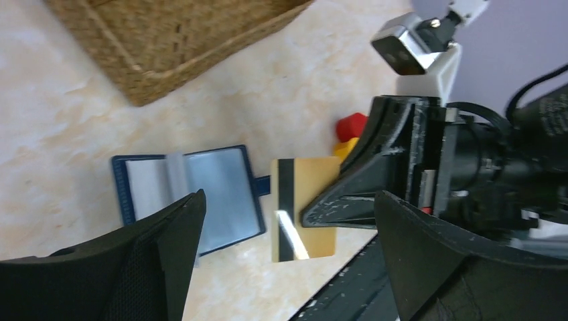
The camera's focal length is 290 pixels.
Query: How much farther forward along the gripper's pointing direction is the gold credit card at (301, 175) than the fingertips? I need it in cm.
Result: 5.2 cm
